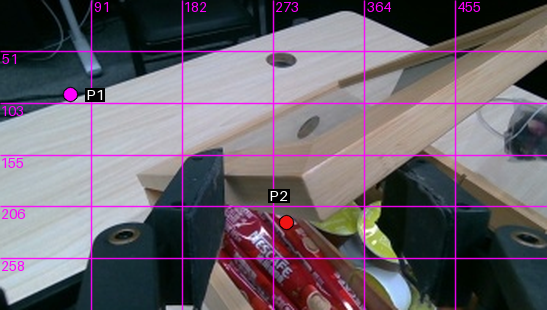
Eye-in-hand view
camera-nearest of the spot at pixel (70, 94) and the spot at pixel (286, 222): spot at pixel (286, 222)
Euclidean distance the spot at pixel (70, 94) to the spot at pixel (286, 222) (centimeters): 167.4
